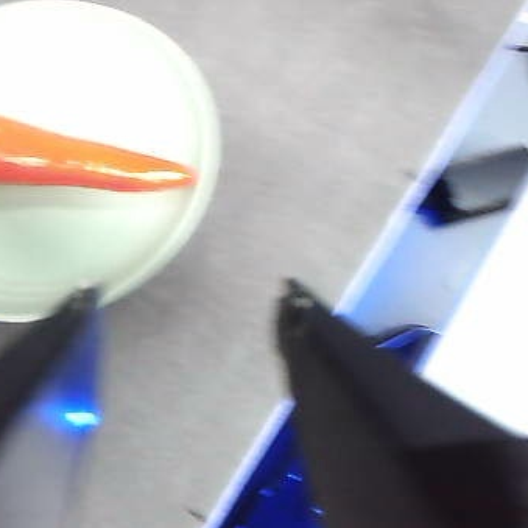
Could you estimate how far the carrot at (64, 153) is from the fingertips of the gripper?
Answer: 28 centimetres in a straight line.
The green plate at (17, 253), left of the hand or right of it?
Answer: Should be left.
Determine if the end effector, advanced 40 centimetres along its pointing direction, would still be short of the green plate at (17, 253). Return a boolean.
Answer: False
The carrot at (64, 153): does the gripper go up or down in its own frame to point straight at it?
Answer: Go down.
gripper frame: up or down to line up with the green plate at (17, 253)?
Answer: Shift down.
